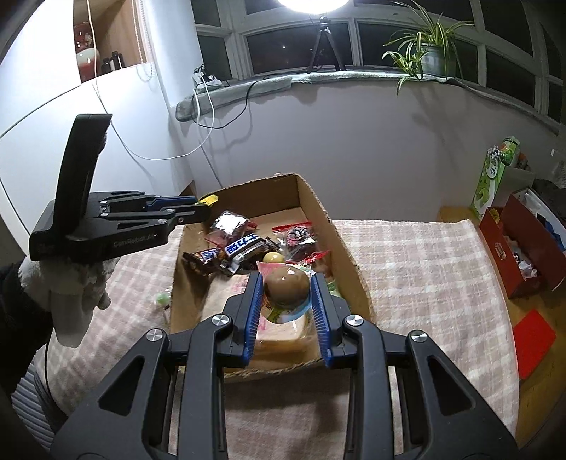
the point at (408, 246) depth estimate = 25.9 cm
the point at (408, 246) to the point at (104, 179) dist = 69.5 cm
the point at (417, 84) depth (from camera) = 42.3 cm
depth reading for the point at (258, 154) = 69.6 cm
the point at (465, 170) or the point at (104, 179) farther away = the point at (465, 170)
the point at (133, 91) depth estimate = 46.2 cm
